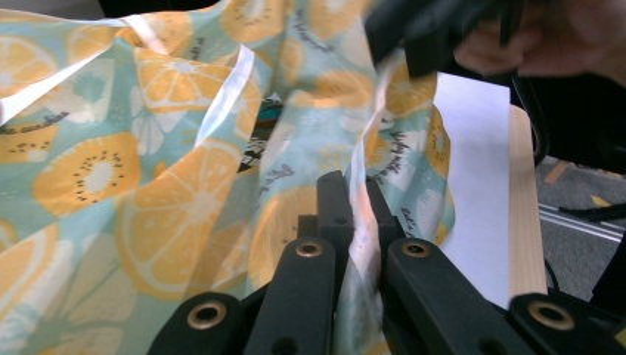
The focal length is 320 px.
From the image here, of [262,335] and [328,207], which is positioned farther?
[328,207]

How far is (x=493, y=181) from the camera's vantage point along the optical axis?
0.273 m

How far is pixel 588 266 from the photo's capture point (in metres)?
1.019

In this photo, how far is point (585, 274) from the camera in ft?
3.277

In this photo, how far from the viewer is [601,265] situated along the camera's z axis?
3.354ft

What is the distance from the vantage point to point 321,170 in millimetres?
139

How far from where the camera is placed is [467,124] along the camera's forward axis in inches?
13.22

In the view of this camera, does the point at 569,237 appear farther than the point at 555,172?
No

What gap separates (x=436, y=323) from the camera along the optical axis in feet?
0.170

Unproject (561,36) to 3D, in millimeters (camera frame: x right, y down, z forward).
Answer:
(156, -89, 199)

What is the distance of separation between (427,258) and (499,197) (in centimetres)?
22.9

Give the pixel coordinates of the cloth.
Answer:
[146, 184]

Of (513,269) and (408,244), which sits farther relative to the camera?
(513,269)

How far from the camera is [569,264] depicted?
1022mm

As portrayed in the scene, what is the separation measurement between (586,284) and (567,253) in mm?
108

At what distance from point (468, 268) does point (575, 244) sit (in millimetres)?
1175

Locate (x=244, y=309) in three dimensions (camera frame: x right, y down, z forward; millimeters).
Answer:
(-13, 25, 62)

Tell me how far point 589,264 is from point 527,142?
99.9 cm
